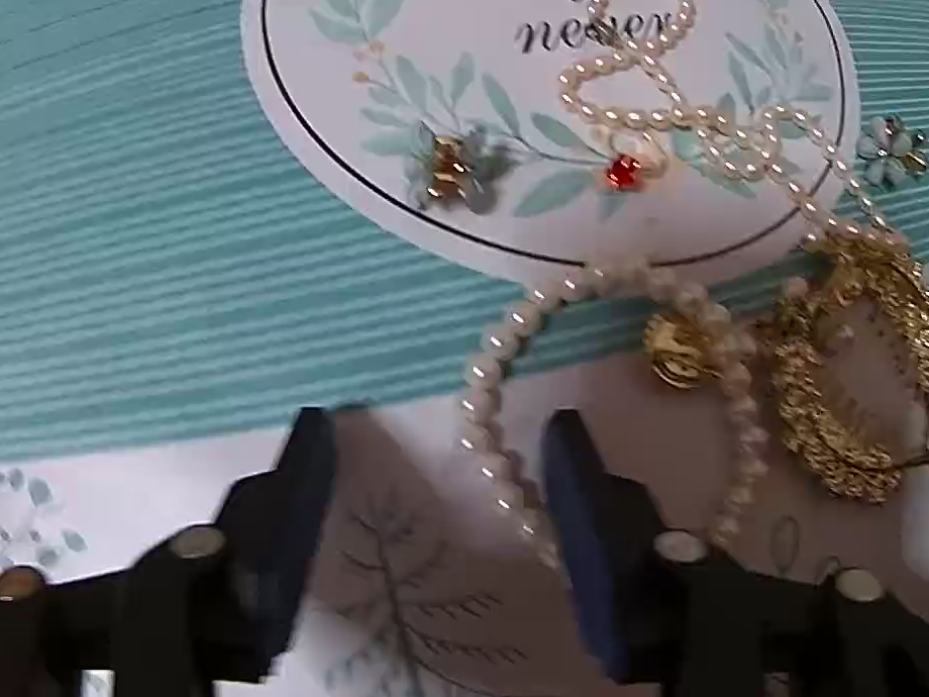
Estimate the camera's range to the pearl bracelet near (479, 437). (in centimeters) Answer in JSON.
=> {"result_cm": 12.7}
